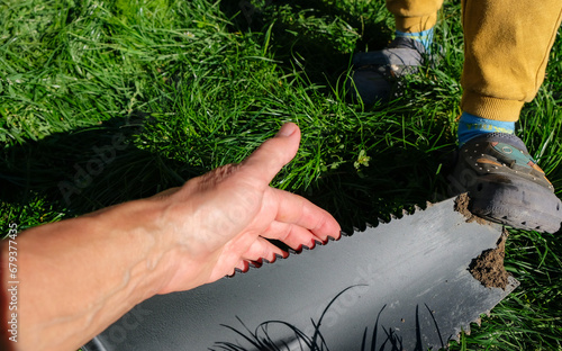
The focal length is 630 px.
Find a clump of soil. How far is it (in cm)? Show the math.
Position in the image: (491, 266)
Endpoints: (486, 286), (504, 230)
Size in the image = √((504 - 486)² + (286 - 230)²) = 59 px
Real size ≈ 6.6 cm
Distance = focal length × real size / size in the image = 630 × 6.6 / 59 = 70.5 cm
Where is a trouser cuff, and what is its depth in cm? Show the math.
Position in the image: (491, 107)
Endpoints: (461, 101), (519, 113)
Size in the image = √((519 - 461)² + (113 - 101)²) = 59 px
Real size ≈ 7.0 cm
Distance = focal length × real size / size in the image = 630 × 7.0 / 59 = 74.7 cm
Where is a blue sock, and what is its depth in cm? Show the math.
Position in the image: (480, 127)
Endpoints: (459, 128), (514, 125)
Size in the image = √((514 - 459)² + (128 - 125)²) = 55 px
Real size ≈ 6.7 cm
Distance = focal length × real size / size in the image = 630 × 6.7 / 55 = 76.7 cm
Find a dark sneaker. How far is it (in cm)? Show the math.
Position in the image: (384, 69)
Endpoints: (351, 93), (420, 43)
Size in the image = √((420 - 351)² + (93 - 43)²) = 85 px
Real size ≈ 12.3 cm
Distance = focal length × real size / size in the image = 630 × 12.3 / 85 = 91.2 cm
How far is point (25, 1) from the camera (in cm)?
96.9
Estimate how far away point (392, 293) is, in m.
0.706
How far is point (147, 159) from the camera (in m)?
0.829
